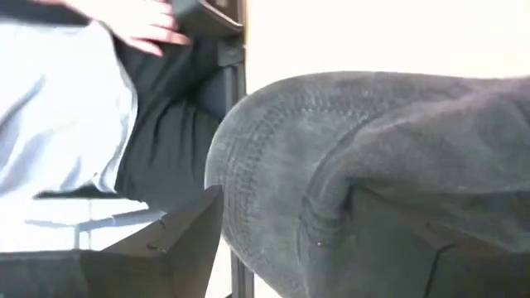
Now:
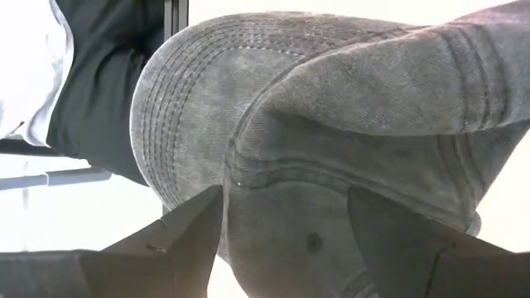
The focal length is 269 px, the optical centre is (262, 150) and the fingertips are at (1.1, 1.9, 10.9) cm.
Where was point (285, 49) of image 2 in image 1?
[346, 110]
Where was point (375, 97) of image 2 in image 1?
[449, 160]
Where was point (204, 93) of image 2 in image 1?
[274, 154]
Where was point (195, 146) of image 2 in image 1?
[269, 203]
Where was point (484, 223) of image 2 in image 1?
out of view
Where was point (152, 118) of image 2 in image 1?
[226, 176]
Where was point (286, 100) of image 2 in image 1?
[360, 167]
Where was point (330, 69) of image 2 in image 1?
[401, 138]
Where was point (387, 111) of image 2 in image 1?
[463, 173]
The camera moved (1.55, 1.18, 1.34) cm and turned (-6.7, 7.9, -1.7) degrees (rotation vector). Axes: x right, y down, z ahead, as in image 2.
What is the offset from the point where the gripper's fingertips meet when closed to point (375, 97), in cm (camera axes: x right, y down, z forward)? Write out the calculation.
Same point in image 1: (449, 160)
Lens distortion: small
With the camera's turn undone = (449, 160) rotated by (6.7, -7.9, 1.7) degrees = (399, 134)
Parallax in y = 134 - 97 = 37 px
Pixels from centre = 134 - 150 = -16 px
Depth = (focal length * move down - pixels from centre * move ahead) / parallax = (269 * 1.18 - (-16) * 1.34) / 37 = (317.42 - (-21.44)) / 37 = 338.86 / 37 = 9.2 cm
Right of the camera = (x - centre x) * depth / focal length = (375 - 262) * 9.2 / 269 = 3.9 cm
Down from the camera = (y - centre y) * depth / focal length = (97 - 150) * 9.2 / 269 = -1.8 cm
From the fingertips = (right, down, depth) - fingertips = (3.9, -1.8, 9.2) - (1.1, 1.9, 10.9) = (2.8, -3.7, -1.7) cm
If I closed now, would that point be between the fingertips? no
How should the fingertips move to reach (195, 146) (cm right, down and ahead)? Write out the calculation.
Same point in image 1: (269, 203)
Lens distortion: small
With the camera's turn undone = (269, 203) rotated by (6.7, -7.9, 1.7) degrees = (231, 171)
Parallax in x = 231 - 195 = 36 px
Pixels from centre = 231 - 262 = -31 px
Depth = (focal length * move right - pixels from centre * move ahead) / parallax = (269 * 1.55 - (-31) * 1.34) / 36 = (416.95 - (-41.54)) / 36 = 458.49 / 36 = 12.7 cm
Right of the camera = (x - centre x) * depth / focal length = (195 - 262) * 12.7 / 269 = -3.2 cm
Down from the camera = (y - centre y) * depth / focal length = (146 - 150) * 12.7 / 269 = -0.2 cm
From the fingertips = (right, down, depth) - fingertips = (-3.2, -0.2, 12.7) - (1.1, 1.9, 10.9) = (-4.3, -2.1, 1.8) cm
If I closed now, would that point be between the fingertips? no
